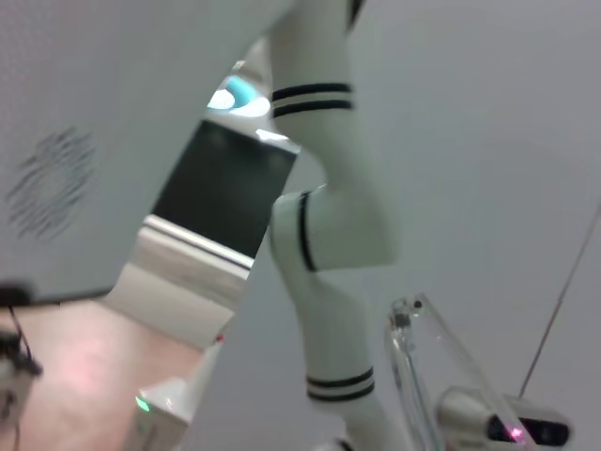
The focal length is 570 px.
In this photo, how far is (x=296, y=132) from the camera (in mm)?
439

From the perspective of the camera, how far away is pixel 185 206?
223.31 inches

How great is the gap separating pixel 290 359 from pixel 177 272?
16.040 feet

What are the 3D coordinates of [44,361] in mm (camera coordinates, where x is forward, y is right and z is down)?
(2866, -1309, 670)

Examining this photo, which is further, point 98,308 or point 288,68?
point 98,308

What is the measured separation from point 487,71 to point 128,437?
2.048 meters

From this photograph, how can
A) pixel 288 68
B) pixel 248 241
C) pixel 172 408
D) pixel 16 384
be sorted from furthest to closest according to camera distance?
pixel 248 241
pixel 172 408
pixel 16 384
pixel 288 68

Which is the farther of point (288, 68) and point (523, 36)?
point (523, 36)

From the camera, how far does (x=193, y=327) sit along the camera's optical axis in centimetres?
428.3

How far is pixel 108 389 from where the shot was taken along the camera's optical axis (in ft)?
9.372

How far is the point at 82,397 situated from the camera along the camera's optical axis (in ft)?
8.705

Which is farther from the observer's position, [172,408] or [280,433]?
[172,408]

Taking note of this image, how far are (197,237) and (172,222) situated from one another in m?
0.323

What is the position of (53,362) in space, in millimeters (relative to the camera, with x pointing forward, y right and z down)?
(2896, -1275, 681)

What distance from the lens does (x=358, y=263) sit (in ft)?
1.421

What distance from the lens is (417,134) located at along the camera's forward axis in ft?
2.585

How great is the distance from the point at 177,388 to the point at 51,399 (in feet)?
1.946

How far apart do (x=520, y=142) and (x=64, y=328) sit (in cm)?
324.1

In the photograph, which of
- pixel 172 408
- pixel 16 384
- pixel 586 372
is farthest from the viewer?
pixel 172 408

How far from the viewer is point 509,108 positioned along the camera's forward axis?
2.512 ft

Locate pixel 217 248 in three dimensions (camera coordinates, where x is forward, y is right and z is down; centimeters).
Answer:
(552.9, -87.1, 20.8)

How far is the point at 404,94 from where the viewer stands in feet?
2.622

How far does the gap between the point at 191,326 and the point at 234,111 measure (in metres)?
2.265
